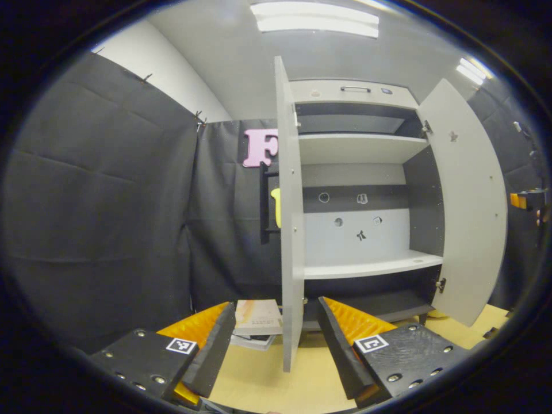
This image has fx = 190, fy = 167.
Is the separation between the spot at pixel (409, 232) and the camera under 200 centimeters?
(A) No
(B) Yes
B

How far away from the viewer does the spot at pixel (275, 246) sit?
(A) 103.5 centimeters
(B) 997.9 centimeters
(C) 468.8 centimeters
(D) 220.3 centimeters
A

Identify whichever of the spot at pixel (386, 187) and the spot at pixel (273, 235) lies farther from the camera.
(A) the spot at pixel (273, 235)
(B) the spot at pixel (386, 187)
A

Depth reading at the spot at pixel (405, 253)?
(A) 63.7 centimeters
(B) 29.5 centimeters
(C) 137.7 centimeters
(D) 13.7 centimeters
A

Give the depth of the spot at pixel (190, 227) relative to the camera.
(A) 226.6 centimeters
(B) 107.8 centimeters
B

